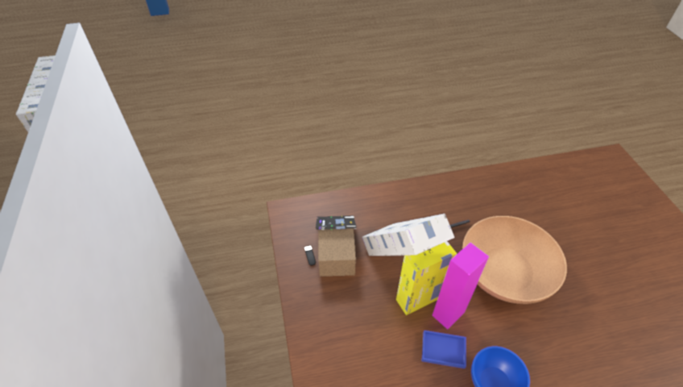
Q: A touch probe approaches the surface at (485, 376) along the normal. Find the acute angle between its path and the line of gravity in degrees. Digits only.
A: 1
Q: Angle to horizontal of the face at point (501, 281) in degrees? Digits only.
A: 0
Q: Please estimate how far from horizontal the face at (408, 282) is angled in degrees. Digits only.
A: 90
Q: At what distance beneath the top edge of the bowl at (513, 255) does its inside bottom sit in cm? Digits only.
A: 5
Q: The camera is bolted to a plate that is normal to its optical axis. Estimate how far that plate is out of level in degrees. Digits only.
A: 41
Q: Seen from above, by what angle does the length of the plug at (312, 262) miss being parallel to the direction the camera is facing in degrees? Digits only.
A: 16
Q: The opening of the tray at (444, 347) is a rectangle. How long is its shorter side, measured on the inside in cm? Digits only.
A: 5
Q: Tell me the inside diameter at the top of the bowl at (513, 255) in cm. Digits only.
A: 21
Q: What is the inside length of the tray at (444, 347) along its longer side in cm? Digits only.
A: 8
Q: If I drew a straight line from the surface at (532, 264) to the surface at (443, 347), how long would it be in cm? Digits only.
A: 30
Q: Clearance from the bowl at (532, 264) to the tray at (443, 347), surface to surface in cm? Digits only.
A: 10
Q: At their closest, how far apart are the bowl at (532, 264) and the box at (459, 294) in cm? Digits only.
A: 5
